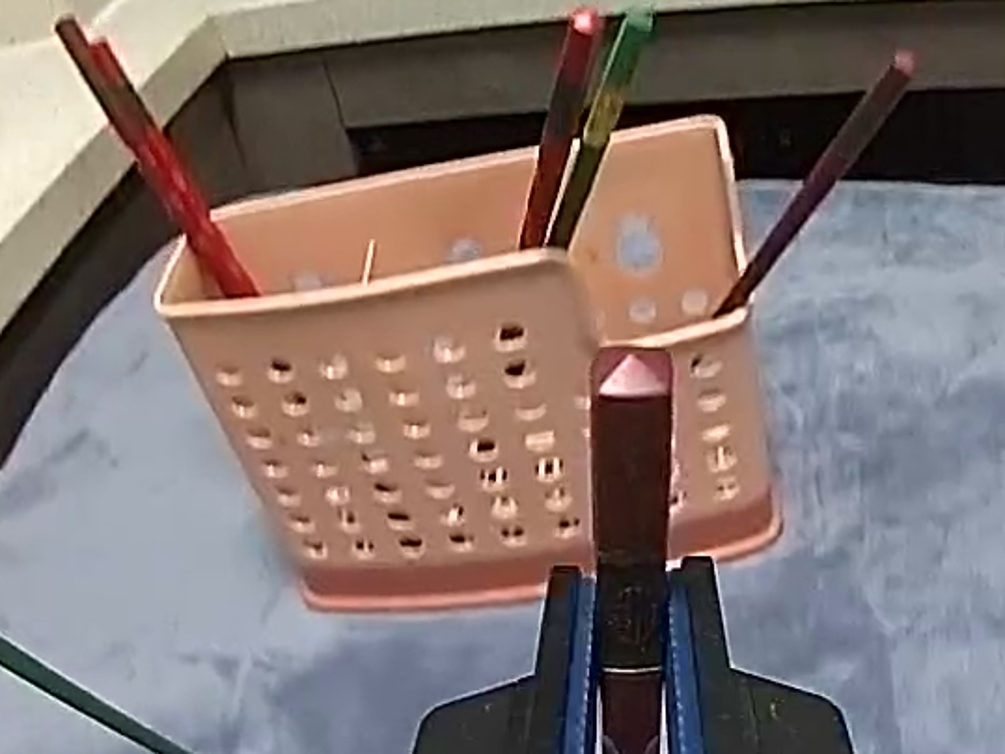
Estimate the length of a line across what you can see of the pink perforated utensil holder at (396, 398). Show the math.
True size ≈ 15.8 cm
Edge pixels: (432, 169), (512, 600)
Size in the image = √((512 − 432)² + (600 − 169)²) = 438 px
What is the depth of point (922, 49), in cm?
82.1
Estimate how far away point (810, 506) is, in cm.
42.8
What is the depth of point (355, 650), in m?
0.407
